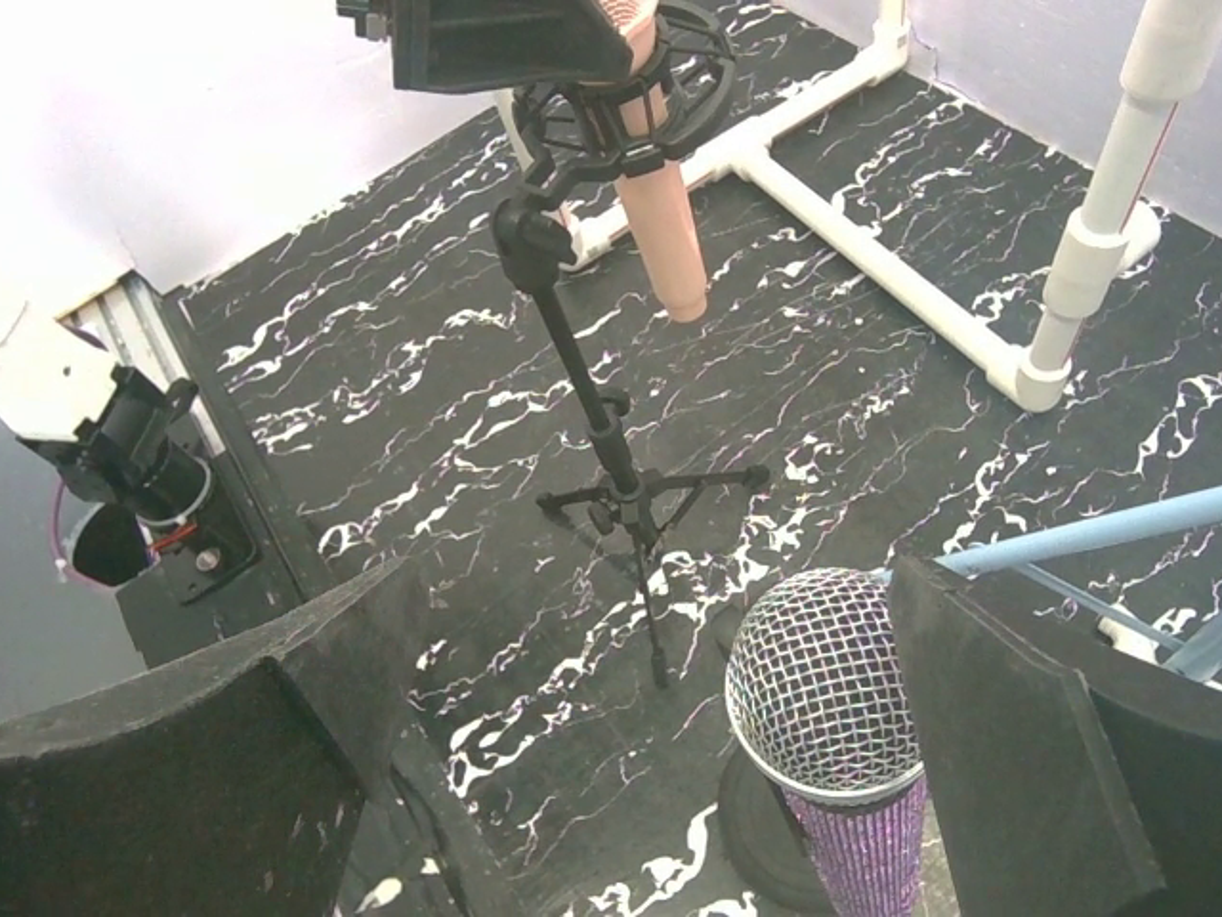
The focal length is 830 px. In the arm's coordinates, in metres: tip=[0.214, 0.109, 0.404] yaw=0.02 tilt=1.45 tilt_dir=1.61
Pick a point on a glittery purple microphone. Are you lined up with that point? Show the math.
Glittery purple microphone: pixel (820, 717)
Going straight down, the gripper lands at: (768, 864)
Gap right in the picture: about 0.028 m
Gap up in the picture: about -0.018 m (measured in the arm's xy plane; from this camera angle, the point appears above the landing spot)
Picture right, in the arm's axes = (cos(yaw), sin(yaw)) = (cos(0.02), sin(0.02)) = (1.000, 0.020)
Picture up, in the arm's axes = (-sin(yaw), cos(yaw)) = (-0.020, 1.000)
Move = gap right * picture right + gap up * picture up = 0.028 * (1.000, 0.020) + (-0.018) * (-0.020, 1.000) = (0.028, -0.017) m
Goal = tip + move = (0.214, 0.109) + (0.028, -0.017) = (0.242, 0.092) m
Distance to move = sqrt(0.028^2 + (-0.017)^2) = 0.033 m
Lined up (within 0.02 m)? 0.033 >= 0.02, so no
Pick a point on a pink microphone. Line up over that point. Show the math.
Pink microphone: pixel (652, 195)
Going straight down, the gripper lands at: (768, 864)
Gap right in the picture: about -0.020 m
Gap up in the picture: about 0.254 m
Picture right, in the arm's axes = (cos(yaw), sin(yaw)) = (cos(0.02), sin(0.02)) = (1.000, 0.020)
Picture up, in the arm's axes = (-sin(yaw), cos(yaw)) = (-0.020, 1.000)
Move = gap right * picture right + gap up * picture up = -0.020 * (1.000, 0.020) + 0.254 * (-0.020, 1.000) = (-0.025, 0.254) m
Goal = tip + move = (0.214, 0.109) + (-0.025, 0.254) = (0.189, 0.363) m
Distance to move = sqrt((-0.025)^2 + 0.254^2) = 0.255 m
Already lined up (within 0.02 m)? 0.255 >= 0.02, so no
